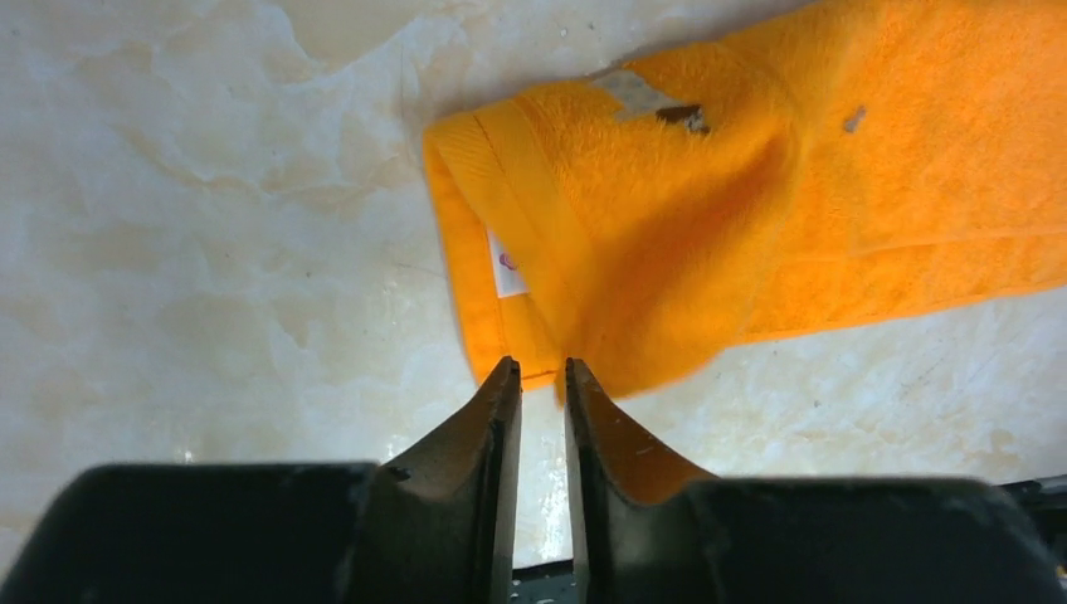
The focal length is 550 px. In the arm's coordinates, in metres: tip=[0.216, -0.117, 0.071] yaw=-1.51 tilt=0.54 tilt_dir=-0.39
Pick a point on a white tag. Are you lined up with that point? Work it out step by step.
White tag: pixel (505, 271)
Where the gripper would land: (502, 294)
Offset right in the picture ≈ 0.002 m
Offset up in the picture ≈ 0.009 m
Picture right, in the arm's axes = (cos(yaw), sin(yaw)) = (cos(-1.51), sin(-1.51)) = (0.061, -0.998)
Picture up, in the arm's axes = (-sin(yaw), cos(yaw)) = (0.998, 0.061)
Move = offset right · picture right + offset up · picture up = 0.002 · (0.061, -0.998) + 0.009 · (0.998, 0.061) = (0.009, -0.001) m
New position = tip + move = (0.216, -0.117) + (0.009, -0.001) = (0.225, -0.118) m
Length of the move = √(0.009² + (-0.001)²) = 0.009 m
Lined up (within 0.02 m)? 0.009 < 0.02, so yes
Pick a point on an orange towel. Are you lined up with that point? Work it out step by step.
Orange towel: pixel (794, 181)
Where the gripper would land: (502, 294)
Offset right in the picture ≈ 0.095 m
Offset up in the picture ≈ 0.043 m
Picture right, in the arm's axes = (cos(yaw), sin(yaw)) = (cos(-1.51), sin(-1.51)) = (0.061, -0.998)
Picture up, in the arm's axes = (-sin(yaw), cos(yaw)) = (0.998, 0.061)
Move = offset right · picture right + offset up · picture up = 0.095 · (0.061, -0.998) + 0.043 · (0.998, 0.061) = (0.049, -0.092) m
New position = tip + move = (0.216, -0.117) + (0.049, -0.092) = (0.265, -0.209) m
Length of the move = √(0.049² + (-0.092)²) = 0.104 m
Lined up (within 0.02 m)? 0.104 ≥ 0.02, so no
